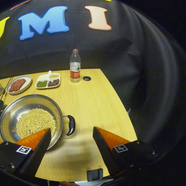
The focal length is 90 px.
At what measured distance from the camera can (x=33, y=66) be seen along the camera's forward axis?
48.3 cm

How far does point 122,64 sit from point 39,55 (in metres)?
0.642

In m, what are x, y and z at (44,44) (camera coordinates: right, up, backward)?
(-0.286, 0.374, -0.386)

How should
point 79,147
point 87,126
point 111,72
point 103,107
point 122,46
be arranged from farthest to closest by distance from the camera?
point 111,72, point 122,46, point 103,107, point 87,126, point 79,147

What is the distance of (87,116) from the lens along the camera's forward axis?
0.333 m

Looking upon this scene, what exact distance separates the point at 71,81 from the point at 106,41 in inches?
16.57

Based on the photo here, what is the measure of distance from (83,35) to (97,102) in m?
0.476

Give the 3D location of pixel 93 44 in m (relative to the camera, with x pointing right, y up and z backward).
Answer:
(0.024, 0.376, -0.488)

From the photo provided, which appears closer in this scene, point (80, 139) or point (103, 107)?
point (80, 139)

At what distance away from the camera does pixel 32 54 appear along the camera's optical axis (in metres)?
0.409

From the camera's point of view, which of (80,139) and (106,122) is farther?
(106,122)

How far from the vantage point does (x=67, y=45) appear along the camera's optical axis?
1.478 feet

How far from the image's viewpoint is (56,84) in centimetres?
44.2

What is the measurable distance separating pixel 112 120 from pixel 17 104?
0.424 metres

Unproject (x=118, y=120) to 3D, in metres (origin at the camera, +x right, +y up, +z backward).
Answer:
(0.117, -0.133, -0.338)

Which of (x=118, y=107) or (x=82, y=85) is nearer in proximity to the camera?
(x=118, y=107)

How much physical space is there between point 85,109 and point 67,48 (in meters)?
0.455

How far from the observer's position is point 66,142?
22.8cm

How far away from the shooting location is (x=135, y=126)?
737mm

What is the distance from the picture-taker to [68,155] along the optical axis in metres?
0.190

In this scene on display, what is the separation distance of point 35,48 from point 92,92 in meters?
0.504

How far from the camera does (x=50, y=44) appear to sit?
40.2 centimetres

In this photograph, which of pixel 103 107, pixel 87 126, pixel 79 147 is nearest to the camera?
pixel 79 147
